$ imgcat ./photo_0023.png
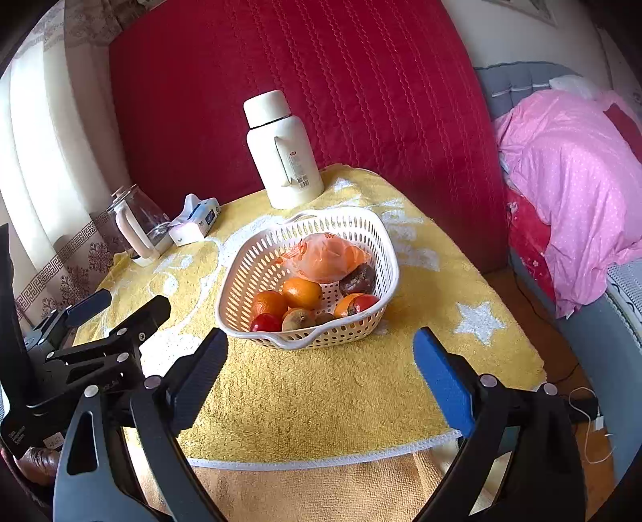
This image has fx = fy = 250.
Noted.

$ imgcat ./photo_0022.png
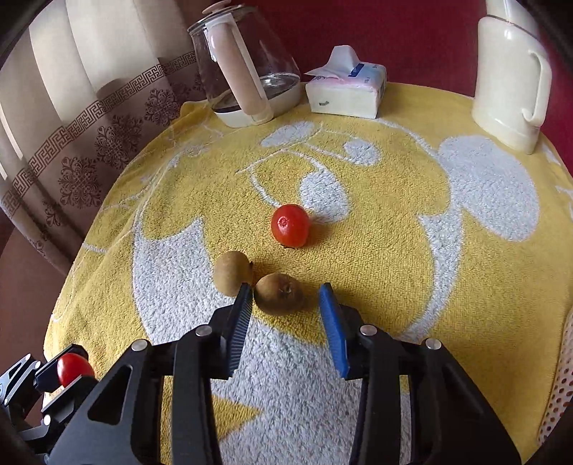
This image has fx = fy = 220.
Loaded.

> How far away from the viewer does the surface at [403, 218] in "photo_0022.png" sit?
approximately 14.4 cm
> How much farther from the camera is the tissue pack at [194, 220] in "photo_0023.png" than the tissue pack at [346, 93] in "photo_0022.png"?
28.1 cm
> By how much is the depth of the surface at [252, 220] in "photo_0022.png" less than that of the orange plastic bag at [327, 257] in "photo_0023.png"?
5.4 cm
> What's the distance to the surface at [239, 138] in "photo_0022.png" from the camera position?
approximately 27.1 cm
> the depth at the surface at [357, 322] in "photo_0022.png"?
approximately 8.2 cm
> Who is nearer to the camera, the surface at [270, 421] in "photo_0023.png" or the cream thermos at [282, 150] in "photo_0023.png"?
the surface at [270, 421] in "photo_0023.png"
